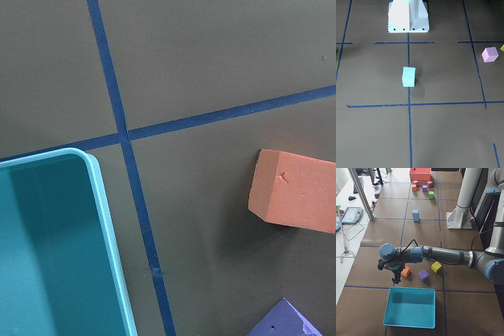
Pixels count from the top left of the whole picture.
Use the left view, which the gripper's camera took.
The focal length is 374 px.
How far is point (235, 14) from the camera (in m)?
0.354
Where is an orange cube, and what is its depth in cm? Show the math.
Location: (299, 191)
Edges: (289, 226), (305, 156)
Apparent size = √((305 - 289)² + (226 - 156)²) = 72 px
Physical size ≈ 6.0 cm
Depth = focal length × physical size / apparent size = 374 × 6.0 / 72 = 31.2 cm
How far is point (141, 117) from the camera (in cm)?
35.2
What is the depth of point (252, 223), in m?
0.372
